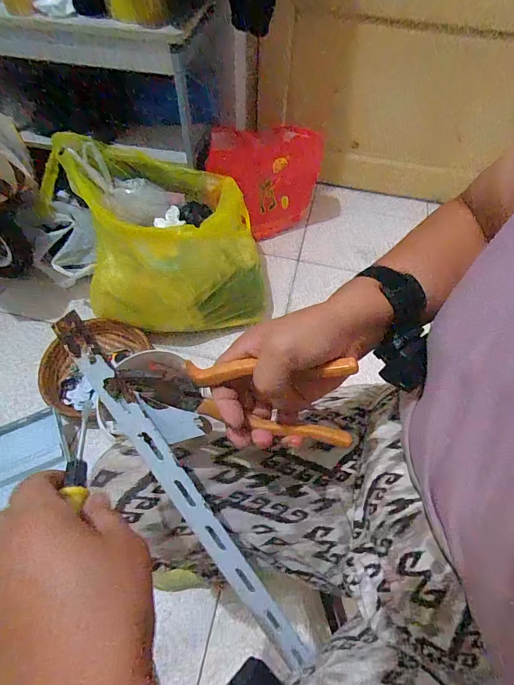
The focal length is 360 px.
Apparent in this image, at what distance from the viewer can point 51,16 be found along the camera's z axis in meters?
0.723

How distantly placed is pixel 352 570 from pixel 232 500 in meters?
0.136

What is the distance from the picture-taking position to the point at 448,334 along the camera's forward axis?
26.7 centimetres

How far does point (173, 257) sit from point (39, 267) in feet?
1.547

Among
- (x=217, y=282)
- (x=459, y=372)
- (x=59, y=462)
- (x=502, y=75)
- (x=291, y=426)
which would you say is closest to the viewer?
(x=459, y=372)

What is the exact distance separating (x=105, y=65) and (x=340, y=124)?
64.2cm

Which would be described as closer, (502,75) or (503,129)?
(502,75)

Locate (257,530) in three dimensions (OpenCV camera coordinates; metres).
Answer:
(0.001, 0.185, 0.357)

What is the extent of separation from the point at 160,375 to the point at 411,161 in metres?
1.294

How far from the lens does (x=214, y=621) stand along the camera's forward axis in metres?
0.669

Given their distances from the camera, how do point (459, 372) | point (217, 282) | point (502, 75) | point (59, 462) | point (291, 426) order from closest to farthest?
point (459, 372)
point (291, 426)
point (59, 462)
point (217, 282)
point (502, 75)

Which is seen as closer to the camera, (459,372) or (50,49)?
(459,372)

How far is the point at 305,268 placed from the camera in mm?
1126

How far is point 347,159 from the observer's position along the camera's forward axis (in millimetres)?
1213

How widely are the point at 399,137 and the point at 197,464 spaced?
47.77 inches

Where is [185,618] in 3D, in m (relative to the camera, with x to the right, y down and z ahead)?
(-0.131, 0.504, 0.663)

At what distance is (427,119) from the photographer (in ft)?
3.595

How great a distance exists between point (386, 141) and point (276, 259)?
516 mm

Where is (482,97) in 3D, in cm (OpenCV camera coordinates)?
(65.1, -70.8, 104.7)

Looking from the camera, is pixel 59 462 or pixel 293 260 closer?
pixel 59 462

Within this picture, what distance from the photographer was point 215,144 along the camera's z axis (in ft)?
3.090

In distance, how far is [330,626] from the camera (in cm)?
65.2

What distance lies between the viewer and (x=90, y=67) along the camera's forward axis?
797 millimetres
